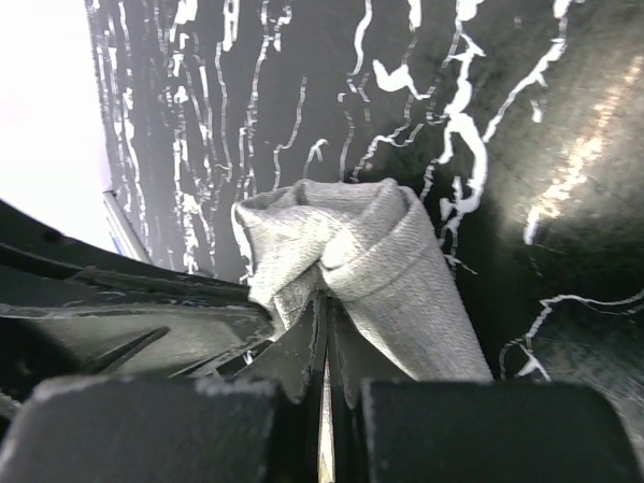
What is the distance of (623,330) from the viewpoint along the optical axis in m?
0.095

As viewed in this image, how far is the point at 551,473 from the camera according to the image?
0.094ft

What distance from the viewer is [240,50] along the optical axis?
0.200 meters

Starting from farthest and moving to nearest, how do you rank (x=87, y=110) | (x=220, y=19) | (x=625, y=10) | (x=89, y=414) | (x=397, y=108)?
1. (x=87, y=110)
2. (x=220, y=19)
3. (x=397, y=108)
4. (x=625, y=10)
5. (x=89, y=414)

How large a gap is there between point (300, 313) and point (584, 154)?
0.087 meters

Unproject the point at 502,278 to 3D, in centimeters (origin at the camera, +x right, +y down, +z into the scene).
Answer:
(5.1, 1.0, 11.8)

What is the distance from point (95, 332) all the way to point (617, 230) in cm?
15.4

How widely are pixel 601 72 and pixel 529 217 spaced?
0.118 ft

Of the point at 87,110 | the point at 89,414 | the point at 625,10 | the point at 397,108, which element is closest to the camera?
the point at 89,414

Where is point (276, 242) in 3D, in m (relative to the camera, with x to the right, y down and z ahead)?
(-0.014, 0.000, 0.132)

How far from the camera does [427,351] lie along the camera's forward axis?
0.393 ft

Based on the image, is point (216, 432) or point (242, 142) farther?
point (242, 142)

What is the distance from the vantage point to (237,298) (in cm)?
14.9

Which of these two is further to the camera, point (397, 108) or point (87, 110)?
point (87, 110)

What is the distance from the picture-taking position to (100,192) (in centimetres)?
60.6

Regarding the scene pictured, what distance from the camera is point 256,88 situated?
197 mm

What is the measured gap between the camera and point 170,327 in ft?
0.470

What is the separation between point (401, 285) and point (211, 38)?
0.578 feet

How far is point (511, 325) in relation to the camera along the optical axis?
11.9 cm

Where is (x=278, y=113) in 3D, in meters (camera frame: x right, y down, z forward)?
(-0.019, -0.056, 0.187)

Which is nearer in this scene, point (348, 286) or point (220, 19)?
point (348, 286)

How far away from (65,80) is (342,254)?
20.14 inches

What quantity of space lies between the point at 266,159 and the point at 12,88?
1.383 ft
